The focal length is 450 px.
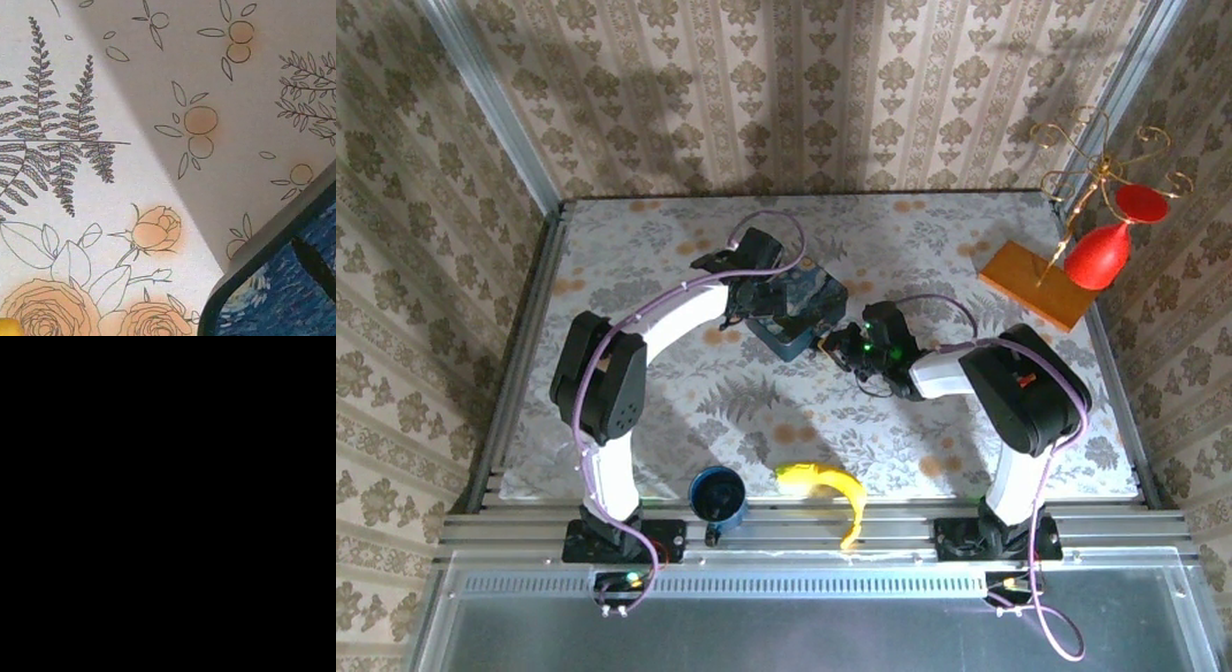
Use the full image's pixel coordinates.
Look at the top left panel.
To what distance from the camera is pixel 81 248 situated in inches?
7.00

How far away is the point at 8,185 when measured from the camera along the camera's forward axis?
0.604 feet

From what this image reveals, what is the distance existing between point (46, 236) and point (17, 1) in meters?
0.092

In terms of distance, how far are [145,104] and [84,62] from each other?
0.095 feet

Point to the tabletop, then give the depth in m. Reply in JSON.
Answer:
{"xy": [214, 11], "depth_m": 0.172}

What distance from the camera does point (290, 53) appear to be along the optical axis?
0.166 m

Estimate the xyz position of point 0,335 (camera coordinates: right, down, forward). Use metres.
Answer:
(-0.032, 0.033, 0.093)

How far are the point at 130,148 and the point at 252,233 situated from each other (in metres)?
0.056

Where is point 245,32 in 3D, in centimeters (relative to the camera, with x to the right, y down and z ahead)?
(3.0, -5.2, 16.9)

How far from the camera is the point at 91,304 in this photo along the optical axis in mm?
176

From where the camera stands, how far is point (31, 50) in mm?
185

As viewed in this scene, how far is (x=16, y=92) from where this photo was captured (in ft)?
0.608

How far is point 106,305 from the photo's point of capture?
175 mm

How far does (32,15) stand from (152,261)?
0.350 ft

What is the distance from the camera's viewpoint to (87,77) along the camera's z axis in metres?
0.180
